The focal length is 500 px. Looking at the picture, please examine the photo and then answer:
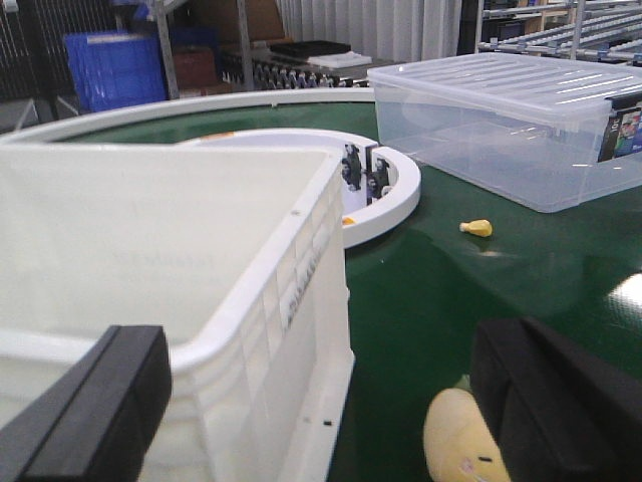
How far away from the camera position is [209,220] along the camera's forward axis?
0.48 m

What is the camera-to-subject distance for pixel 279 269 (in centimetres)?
27.3

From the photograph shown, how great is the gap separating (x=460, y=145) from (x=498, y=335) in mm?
867

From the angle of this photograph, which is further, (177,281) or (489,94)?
(489,94)

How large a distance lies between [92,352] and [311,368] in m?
0.32

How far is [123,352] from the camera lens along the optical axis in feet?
0.34

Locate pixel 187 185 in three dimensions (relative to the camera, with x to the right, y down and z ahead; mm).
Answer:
(-127, -39, 471)

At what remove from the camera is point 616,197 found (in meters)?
0.84

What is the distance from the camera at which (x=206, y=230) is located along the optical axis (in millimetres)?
485

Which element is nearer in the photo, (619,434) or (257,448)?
(619,434)

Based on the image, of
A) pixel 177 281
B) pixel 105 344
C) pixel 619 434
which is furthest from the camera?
pixel 177 281

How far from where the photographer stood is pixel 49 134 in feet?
4.38

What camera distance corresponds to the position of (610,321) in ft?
1.78

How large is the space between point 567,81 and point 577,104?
218 mm

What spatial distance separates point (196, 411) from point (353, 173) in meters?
0.95

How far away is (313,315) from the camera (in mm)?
390

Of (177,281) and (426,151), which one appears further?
(426,151)

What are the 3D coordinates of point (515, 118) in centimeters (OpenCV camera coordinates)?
(30.4, -16.8, 78.5)

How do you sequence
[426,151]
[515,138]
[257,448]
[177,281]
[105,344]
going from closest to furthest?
[105,344] → [257,448] → [177,281] → [515,138] → [426,151]

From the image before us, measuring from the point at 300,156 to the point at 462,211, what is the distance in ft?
1.53

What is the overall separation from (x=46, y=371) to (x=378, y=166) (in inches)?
34.47

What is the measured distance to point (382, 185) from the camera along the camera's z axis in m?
1.01

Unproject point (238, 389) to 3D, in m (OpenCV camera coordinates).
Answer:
(-0.038, 0.075, 0.230)
